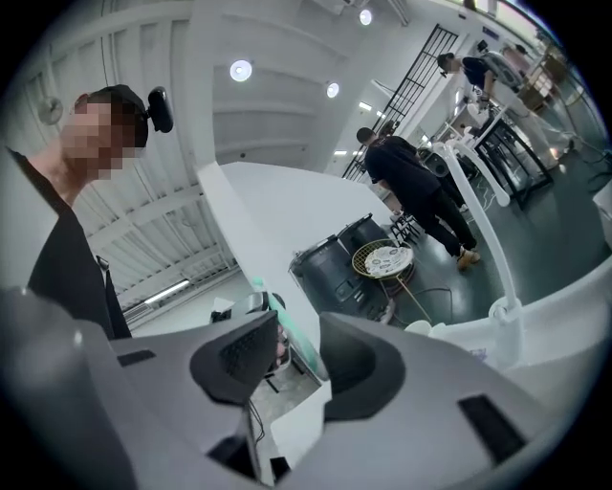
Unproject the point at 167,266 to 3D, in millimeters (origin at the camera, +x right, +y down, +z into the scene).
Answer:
(-2794, 450, 2416)

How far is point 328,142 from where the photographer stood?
5921mm

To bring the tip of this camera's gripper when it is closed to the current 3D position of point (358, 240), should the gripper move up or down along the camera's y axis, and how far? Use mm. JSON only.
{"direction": "up", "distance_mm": 109}

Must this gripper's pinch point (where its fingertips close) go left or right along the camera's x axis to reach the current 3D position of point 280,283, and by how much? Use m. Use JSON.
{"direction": "left", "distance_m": 0.121}

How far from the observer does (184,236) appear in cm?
218.0

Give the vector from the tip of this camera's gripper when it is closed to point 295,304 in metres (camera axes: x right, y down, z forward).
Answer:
(-0.020, 0.335, 0.796)

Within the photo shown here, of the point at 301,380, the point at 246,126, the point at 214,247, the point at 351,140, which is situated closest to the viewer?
the point at 301,380

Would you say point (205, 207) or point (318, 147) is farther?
point (318, 147)

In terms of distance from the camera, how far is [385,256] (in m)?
1.231

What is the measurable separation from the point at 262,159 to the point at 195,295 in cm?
574.8

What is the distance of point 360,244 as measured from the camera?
1.702m

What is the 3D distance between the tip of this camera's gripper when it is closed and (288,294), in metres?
0.856

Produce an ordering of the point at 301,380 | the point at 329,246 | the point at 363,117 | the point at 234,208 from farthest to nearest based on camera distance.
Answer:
the point at 363,117, the point at 301,380, the point at 329,246, the point at 234,208

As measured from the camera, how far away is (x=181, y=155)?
3.862ft

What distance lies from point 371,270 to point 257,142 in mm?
5983

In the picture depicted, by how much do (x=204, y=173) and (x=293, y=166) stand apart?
644.6 cm

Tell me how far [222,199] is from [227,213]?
16.9cm

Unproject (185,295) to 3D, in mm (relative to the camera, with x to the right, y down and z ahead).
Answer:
(-3363, 1462, 3460)

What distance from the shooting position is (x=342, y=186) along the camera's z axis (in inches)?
132.92

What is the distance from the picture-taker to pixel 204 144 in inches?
42.06

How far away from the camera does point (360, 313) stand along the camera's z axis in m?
1.148

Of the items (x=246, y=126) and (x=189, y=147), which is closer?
(x=189, y=147)

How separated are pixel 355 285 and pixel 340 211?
180.2 cm

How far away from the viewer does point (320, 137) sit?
18.896 ft

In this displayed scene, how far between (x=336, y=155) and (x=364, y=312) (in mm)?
7627

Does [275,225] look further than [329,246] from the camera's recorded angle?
Yes

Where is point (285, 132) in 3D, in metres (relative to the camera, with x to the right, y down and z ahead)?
(-0.607, -4.671, 5.105)
